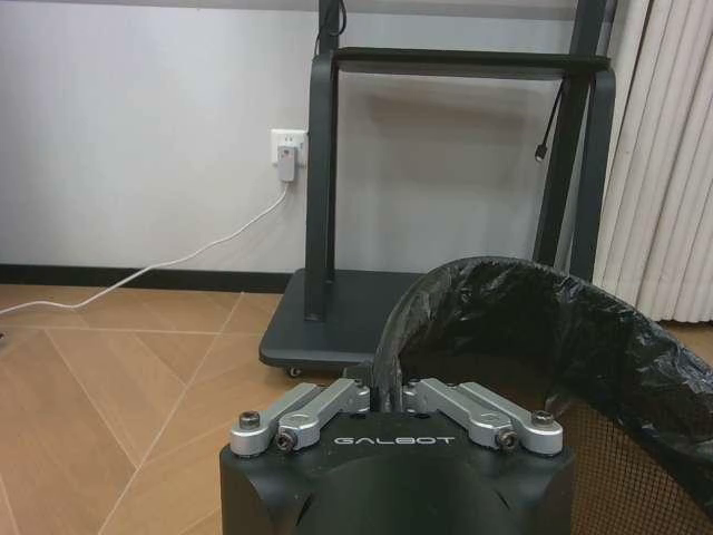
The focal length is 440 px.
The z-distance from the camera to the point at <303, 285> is 41.4 inches.
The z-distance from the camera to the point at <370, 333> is 33.7 inches.
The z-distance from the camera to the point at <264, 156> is 42.8 inches.
